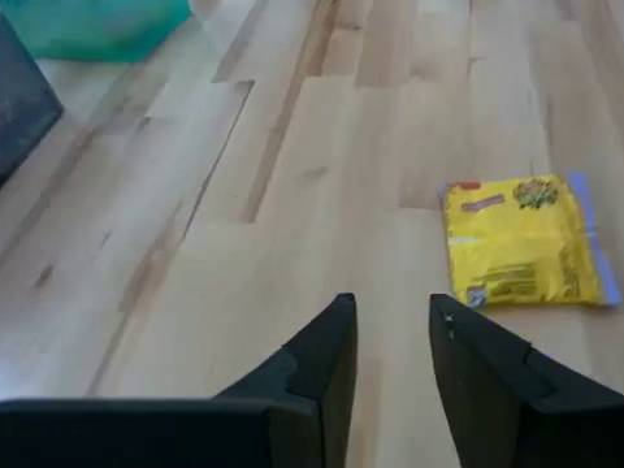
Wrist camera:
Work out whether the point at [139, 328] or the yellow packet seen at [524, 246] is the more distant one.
The point at [139, 328]

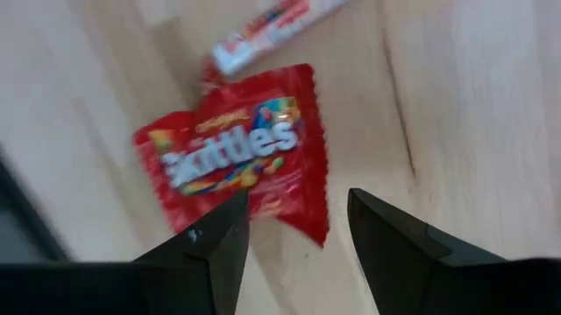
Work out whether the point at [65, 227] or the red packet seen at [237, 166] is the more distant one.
The point at [65, 227]

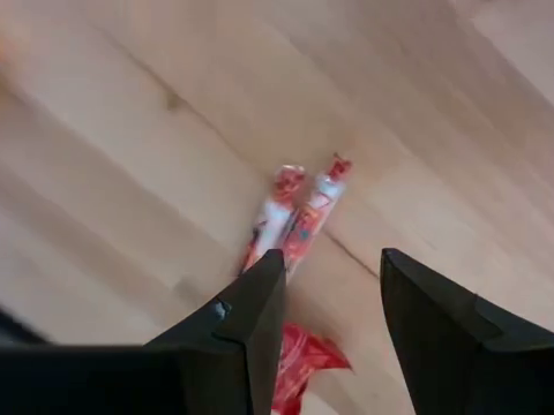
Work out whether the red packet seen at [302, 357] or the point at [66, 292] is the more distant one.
The point at [66, 292]

